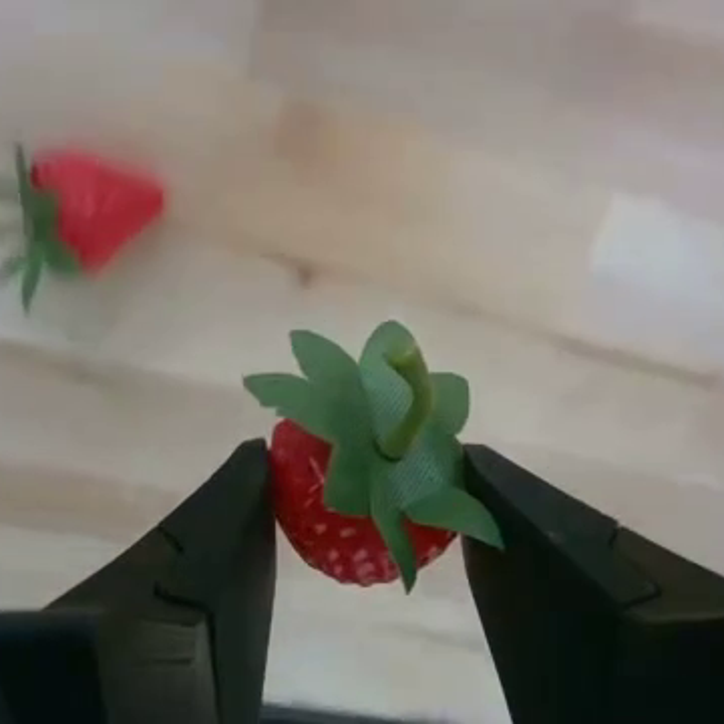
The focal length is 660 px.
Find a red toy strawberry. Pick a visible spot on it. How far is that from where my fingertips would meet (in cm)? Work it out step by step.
Where the fingertips would meet: pixel (383, 468), depth ≈ 10.9 cm
Red toy strawberry: pixel (375, 505), depth ≈ 8.9 cm
Forward = object depth − fingertip depth = 8.9 − 10.9 = -2.0 cm
Right of the fingertips ≈ -0.3 cm
Down from the fingertips ≈ 0.2 cm
Straight-line distance = √(forward² + right² + down²) = √((-2.0)² + (-0.3)² + 0.2²) = 2.0 cm
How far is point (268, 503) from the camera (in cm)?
8.8
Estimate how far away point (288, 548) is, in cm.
24.3
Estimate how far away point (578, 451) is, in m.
0.23
